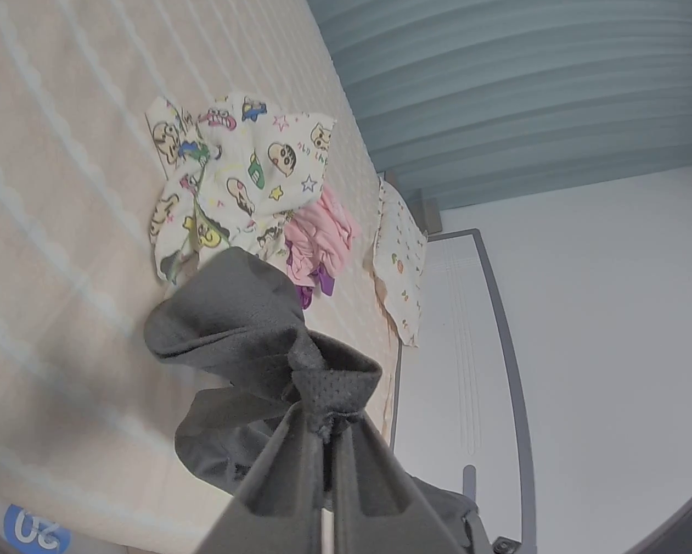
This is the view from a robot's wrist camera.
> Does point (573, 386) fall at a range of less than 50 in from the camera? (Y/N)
Y
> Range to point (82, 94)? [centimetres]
approximately 17.3 cm
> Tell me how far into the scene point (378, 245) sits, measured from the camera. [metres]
approximately 1.005 m
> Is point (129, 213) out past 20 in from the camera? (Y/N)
N
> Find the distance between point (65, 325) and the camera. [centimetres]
approximately 16.5 cm
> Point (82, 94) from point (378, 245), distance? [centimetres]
approximately 91.3 cm
